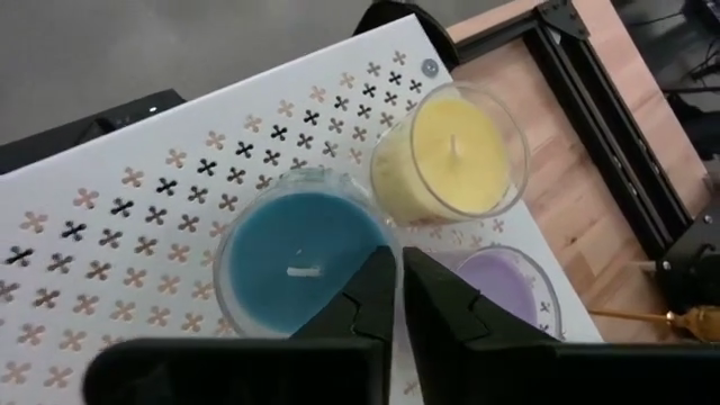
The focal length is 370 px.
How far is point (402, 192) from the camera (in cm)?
13.6
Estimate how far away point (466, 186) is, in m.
0.125
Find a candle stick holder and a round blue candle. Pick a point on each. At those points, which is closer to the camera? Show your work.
Candle stick holder: pixel (451, 155), depth: about 12.4 cm
Round blue candle: pixel (304, 242), depth: about 10.1 cm
Depths: 10.1 < 12.4
Closer: round blue candle
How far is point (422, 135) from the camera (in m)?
0.122
